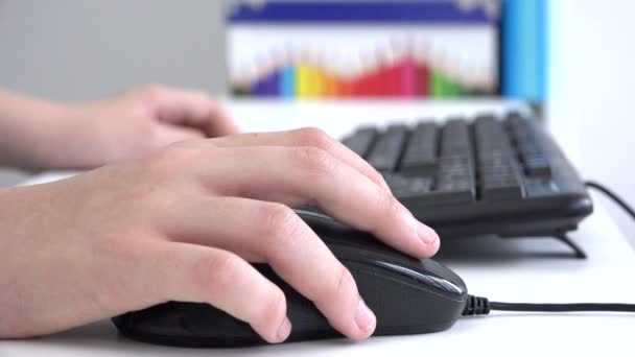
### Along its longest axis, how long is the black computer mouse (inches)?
4.9 in

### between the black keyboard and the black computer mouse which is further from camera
the black keyboard

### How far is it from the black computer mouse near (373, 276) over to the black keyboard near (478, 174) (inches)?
6.2 in

